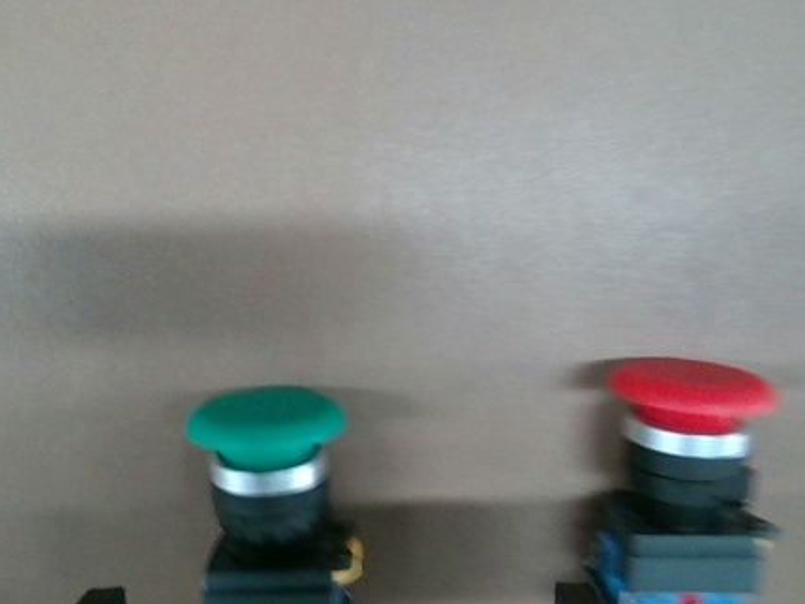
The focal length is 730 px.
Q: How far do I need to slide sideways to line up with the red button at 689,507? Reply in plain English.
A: The side-to-side move that centers the gripper on the red button at 689,507 is 84 millimeters to the right.
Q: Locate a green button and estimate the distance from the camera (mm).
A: 269,528, 176 millimeters
